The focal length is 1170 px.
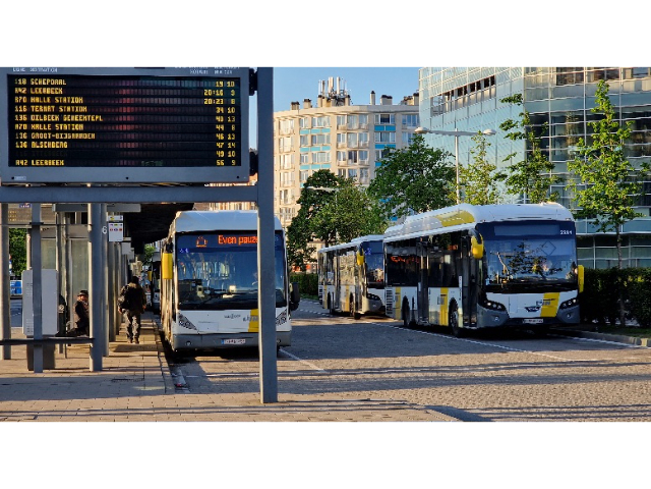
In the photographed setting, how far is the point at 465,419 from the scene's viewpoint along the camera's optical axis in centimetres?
1278

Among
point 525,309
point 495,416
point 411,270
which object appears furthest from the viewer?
point 411,270

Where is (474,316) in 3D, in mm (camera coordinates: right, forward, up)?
(3655, 28797, -1759)

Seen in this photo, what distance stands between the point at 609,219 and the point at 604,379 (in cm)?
1574

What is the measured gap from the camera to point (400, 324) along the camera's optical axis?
41.1 metres

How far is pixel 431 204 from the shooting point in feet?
203

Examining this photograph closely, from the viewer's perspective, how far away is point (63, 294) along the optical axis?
2948 centimetres

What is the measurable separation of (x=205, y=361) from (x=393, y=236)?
1582 cm

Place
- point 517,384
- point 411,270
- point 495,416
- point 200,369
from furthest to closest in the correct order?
point 411,270 → point 200,369 → point 517,384 → point 495,416

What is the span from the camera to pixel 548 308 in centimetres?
2814

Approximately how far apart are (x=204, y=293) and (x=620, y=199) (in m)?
13.2

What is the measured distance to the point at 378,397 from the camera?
15859mm

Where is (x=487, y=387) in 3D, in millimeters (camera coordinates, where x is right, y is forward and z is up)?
(2360, 17078, -2079)

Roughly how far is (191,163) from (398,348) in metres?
14.2

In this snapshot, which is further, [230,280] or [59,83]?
[230,280]

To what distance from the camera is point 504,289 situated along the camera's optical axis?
28109 millimetres

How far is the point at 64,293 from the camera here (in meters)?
27.1

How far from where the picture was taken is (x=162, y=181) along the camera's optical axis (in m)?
14.0

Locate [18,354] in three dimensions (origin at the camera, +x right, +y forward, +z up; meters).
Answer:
(-6.93, 26.53, -2.47)

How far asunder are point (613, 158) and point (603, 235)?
3733 cm

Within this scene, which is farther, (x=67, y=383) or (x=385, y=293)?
(x=385, y=293)

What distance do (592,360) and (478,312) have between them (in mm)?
6704

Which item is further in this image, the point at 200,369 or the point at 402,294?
the point at 402,294
